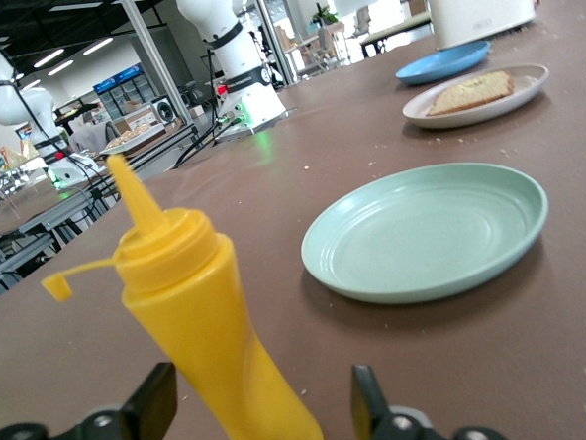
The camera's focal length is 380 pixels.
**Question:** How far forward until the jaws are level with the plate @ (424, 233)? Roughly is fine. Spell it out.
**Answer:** eighteen centimetres

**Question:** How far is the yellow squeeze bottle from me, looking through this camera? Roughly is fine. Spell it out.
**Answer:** thirteen centimetres

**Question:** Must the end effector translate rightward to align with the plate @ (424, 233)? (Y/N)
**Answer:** Y

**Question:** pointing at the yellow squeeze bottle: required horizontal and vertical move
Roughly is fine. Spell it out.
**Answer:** three centimetres to the left, six centimetres up

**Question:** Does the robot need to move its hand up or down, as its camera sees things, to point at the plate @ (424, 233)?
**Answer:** up

